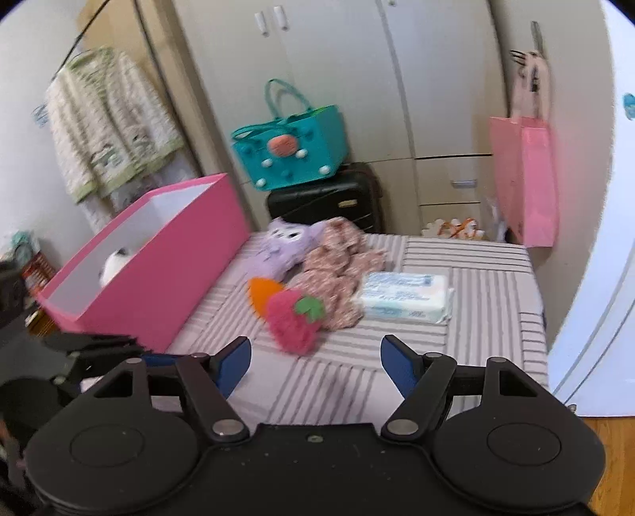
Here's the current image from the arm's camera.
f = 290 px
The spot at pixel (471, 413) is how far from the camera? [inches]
About 2.1 inches from the camera.

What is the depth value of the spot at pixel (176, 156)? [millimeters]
About 1199 millimeters from the camera.

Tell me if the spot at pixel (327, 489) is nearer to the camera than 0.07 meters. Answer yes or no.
Yes.

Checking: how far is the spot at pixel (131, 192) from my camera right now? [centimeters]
Looks like 144.8 centimeters.

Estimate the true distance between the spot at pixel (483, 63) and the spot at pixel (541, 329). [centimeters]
Roughly 87.9 centimeters in a straight line.

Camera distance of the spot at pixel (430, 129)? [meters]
I'd say 0.839 meters.

